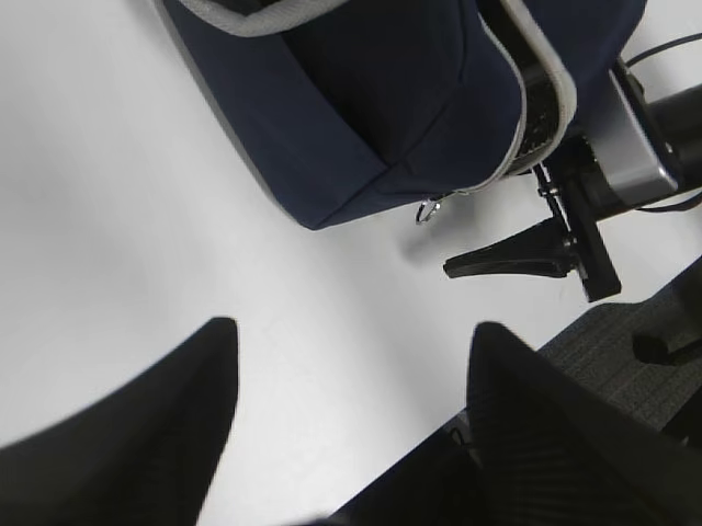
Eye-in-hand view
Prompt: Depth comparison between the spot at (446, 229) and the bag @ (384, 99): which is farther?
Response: the spot at (446, 229)

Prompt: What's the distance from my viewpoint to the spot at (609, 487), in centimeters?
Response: ~6.4 centimeters

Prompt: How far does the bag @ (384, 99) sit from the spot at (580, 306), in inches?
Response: ~10.1 inches

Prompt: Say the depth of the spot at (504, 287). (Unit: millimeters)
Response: ~382 millimeters

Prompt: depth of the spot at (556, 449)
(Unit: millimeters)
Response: ~79 millimeters

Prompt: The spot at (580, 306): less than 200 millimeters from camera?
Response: no

